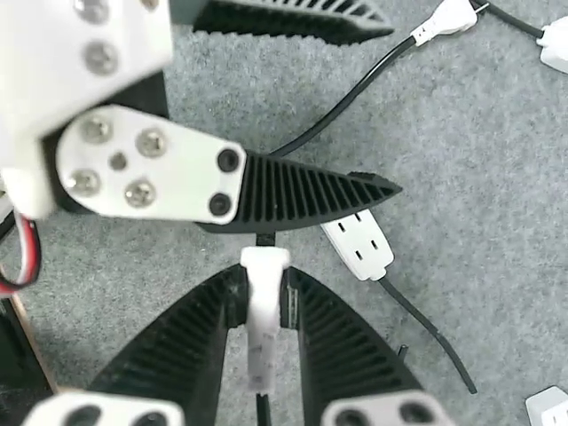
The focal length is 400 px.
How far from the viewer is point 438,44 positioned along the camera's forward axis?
25.7 cm

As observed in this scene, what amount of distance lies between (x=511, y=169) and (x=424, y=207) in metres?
0.069

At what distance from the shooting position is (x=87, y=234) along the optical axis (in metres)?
0.242

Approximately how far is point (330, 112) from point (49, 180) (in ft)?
0.655

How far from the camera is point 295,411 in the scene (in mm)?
283

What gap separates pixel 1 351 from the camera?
23.9 cm

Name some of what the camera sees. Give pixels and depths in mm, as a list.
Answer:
- outlet socket [359, 244]: 249 mm
- grey carpet [470, 169]: 274 mm

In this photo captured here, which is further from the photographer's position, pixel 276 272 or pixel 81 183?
pixel 276 272

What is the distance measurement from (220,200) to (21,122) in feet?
0.131

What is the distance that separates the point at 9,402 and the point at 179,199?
25.4cm

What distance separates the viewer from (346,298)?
0.899 feet

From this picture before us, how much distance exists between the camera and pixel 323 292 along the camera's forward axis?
0.373 feet

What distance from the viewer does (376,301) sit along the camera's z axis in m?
0.278

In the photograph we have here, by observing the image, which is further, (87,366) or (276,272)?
(87,366)

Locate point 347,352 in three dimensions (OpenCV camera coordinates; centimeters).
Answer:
(1.3, 3.2, 9.2)

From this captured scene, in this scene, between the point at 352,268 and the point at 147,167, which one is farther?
the point at 352,268

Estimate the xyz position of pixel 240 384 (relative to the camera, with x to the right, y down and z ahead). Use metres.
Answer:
(-0.036, 0.116, 0.273)

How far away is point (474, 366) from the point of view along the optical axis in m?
0.300
